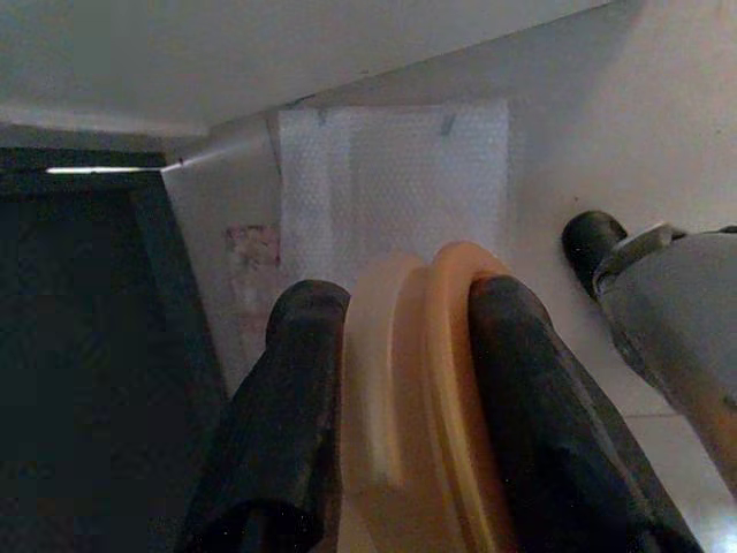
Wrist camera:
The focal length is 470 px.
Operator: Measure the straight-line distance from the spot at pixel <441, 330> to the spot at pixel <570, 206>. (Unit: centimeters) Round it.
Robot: Approximately 53cm.
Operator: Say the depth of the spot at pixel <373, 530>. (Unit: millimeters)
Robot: The depth is 66mm.
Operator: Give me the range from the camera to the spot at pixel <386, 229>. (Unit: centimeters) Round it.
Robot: It's 61cm away.
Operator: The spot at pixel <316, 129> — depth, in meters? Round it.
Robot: It's about 0.61m away.
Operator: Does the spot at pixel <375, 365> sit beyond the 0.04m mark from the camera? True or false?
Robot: true
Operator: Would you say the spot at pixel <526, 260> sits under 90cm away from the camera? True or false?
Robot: true
